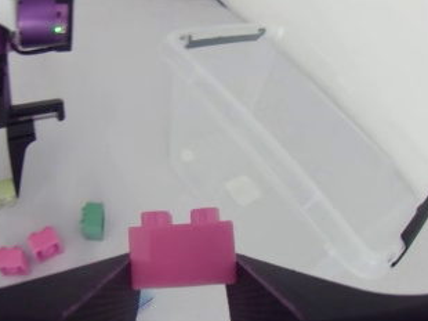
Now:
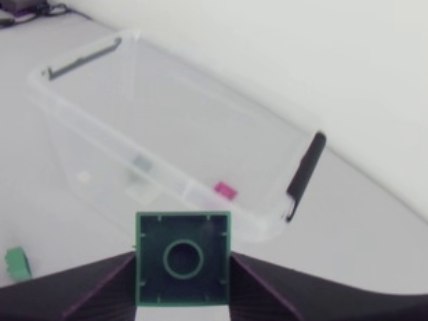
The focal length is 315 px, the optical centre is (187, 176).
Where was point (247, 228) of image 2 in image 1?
[359, 260]
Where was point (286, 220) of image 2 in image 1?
[391, 265]
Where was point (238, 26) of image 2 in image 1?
[371, 56]
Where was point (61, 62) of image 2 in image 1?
[202, 34]
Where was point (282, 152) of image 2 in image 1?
[381, 195]
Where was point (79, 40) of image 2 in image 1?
[209, 23]
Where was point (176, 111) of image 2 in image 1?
[292, 121]
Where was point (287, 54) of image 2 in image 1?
[412, 98]
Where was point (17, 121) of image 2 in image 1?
[131, 80]
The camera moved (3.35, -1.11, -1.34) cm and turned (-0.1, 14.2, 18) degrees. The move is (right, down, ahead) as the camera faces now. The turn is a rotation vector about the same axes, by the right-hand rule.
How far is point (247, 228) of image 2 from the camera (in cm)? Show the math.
Same point in image 1: (359, 260)
Lens distortion: too large to triangulate
Depth ≈ 21.6 cm
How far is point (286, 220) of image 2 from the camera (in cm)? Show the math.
Same point in image 1: (391, 265)
Lens distortion: too large to triangulate
Depth ≈ 22.5 cm
